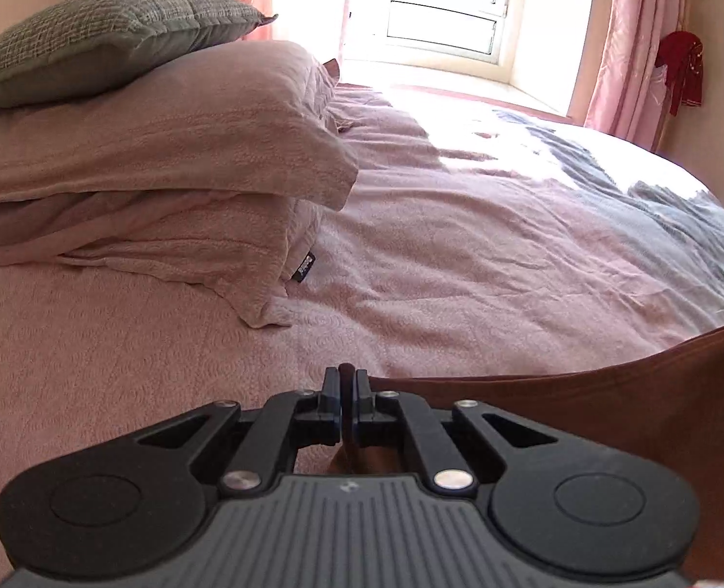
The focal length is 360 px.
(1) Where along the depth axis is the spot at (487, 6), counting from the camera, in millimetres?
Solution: 1552 mm from the camera.
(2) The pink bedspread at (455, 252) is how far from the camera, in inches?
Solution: About 13.4 in.
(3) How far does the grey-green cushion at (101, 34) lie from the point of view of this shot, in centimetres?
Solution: Somewhere near 17.6 cm.
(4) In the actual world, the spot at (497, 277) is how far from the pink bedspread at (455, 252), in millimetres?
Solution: Approximately 48 mm.
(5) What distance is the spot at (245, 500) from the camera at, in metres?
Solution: Close to 0.054 m.
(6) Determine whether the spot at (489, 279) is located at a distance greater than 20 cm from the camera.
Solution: yes
